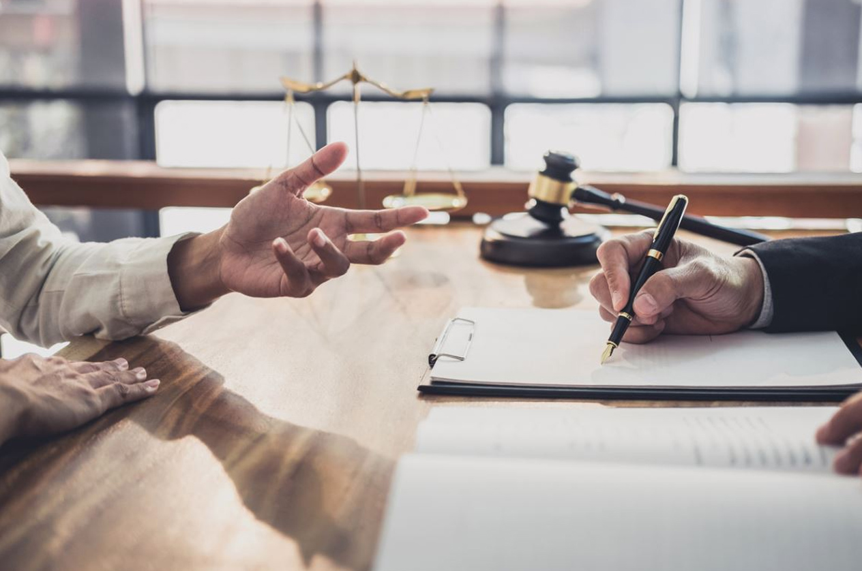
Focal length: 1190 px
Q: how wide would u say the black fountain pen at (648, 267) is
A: Looks like 0.4 inches.
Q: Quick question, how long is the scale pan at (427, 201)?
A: That's around 3.6 inches.
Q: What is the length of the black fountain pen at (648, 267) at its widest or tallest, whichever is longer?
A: I'd guess 5.3 inches.
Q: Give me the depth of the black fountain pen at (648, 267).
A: That's 33.5 inches.
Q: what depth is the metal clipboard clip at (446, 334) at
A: Somewhere near 33.8 inches.
